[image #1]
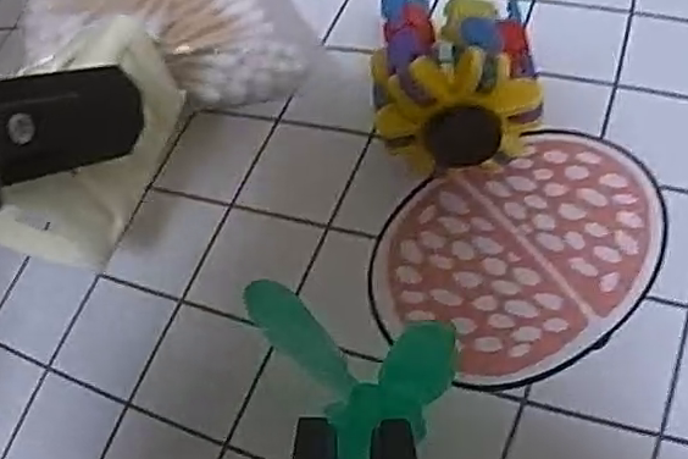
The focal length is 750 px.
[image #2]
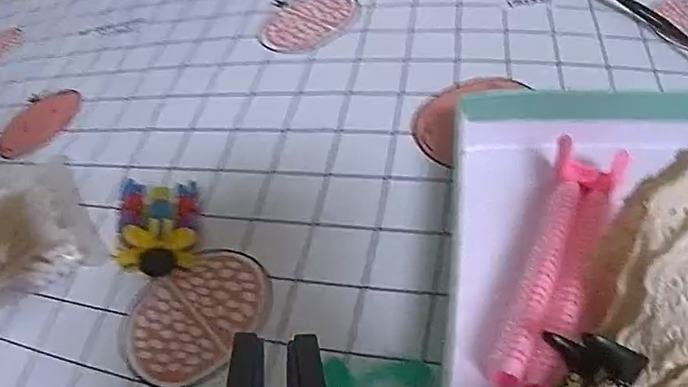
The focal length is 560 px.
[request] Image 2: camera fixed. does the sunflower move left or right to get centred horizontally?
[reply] right
